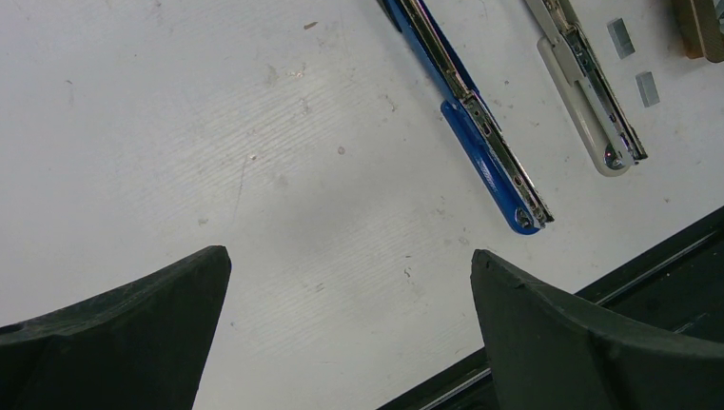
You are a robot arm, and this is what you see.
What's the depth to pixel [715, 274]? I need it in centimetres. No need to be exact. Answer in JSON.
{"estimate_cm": 44}

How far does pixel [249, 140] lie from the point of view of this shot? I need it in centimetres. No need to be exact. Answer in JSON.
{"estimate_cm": 36}

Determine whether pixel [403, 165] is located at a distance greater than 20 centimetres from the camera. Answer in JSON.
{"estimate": true}

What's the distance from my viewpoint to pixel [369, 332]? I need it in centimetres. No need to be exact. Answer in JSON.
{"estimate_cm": 39}

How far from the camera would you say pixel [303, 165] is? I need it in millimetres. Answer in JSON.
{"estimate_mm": 368}

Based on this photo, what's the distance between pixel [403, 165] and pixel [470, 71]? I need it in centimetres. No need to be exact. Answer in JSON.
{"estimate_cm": 11}

